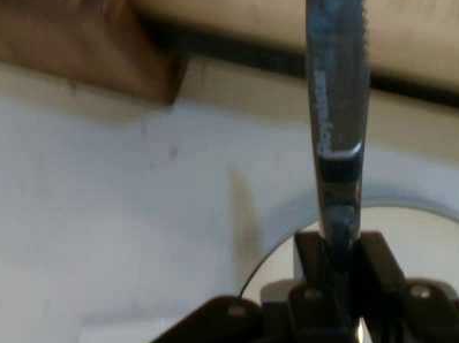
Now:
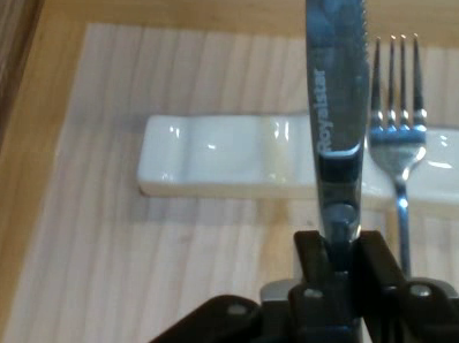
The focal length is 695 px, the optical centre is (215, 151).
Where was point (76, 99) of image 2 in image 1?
out of view
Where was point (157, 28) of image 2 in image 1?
out of view
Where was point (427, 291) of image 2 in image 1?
on the gripper
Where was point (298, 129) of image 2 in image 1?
out of view
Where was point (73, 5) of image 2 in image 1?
out of view
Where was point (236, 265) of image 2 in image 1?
out of view
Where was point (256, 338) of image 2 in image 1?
on the gripper
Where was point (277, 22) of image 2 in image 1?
out of view
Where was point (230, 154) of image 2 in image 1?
out of view
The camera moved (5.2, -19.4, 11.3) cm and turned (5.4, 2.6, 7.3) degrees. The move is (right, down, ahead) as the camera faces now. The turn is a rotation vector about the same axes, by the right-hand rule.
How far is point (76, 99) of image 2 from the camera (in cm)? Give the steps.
Match in image 1: out of view, so can't triangulate
Depth ≈ 42.5 cm
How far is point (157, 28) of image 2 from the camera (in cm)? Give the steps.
Match in image 1: out of view, so can't triangulate
Depth ≈ 43.5 cm
